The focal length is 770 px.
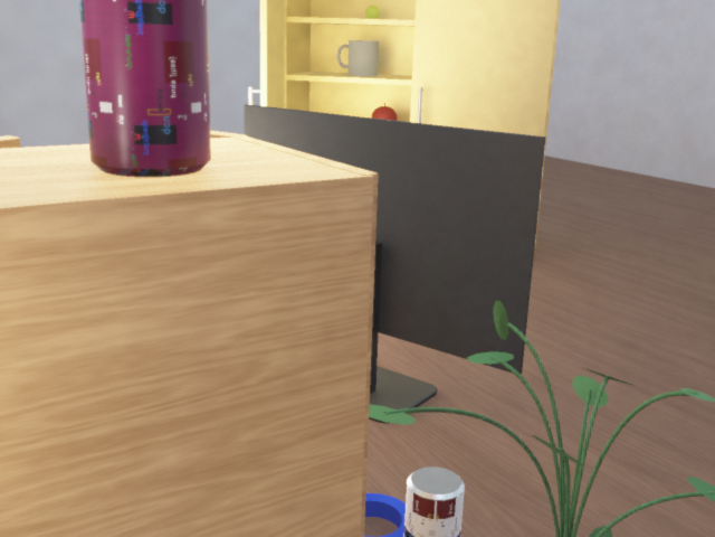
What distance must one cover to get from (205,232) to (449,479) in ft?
1.844

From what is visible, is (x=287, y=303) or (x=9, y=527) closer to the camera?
(x=9, y=527)

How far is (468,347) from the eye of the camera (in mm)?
1230

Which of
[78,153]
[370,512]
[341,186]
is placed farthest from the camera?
[370,512]

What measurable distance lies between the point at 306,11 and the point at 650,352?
4.758ft

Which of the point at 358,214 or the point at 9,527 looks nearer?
the point at 9,527

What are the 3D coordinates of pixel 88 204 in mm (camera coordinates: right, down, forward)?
(-138, -33, 397)

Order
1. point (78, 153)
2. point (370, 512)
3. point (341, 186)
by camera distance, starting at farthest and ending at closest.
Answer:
point (370, 512)
point (78, 153)
point (341, 186)

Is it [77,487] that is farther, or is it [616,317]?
[616,317]

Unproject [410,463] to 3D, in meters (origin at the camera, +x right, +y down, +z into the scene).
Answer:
(0.079, 0.291, 1.155)

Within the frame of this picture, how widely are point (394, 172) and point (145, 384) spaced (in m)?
0.852

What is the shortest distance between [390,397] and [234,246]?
36.68 inches

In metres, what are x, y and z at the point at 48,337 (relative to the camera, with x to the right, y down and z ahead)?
(-0.161, 0.036, 0.403)

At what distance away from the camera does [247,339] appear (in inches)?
18.54

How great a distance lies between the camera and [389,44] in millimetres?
2396

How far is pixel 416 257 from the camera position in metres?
1.255

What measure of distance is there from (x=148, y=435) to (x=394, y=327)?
0.881 m

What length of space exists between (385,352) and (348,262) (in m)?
1.073

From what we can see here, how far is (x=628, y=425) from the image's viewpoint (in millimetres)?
1291

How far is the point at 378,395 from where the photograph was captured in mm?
1348

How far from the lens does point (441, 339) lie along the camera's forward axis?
125.9 centimetres

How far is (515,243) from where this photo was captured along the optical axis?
3.744ft

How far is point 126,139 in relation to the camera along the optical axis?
45.0 cm
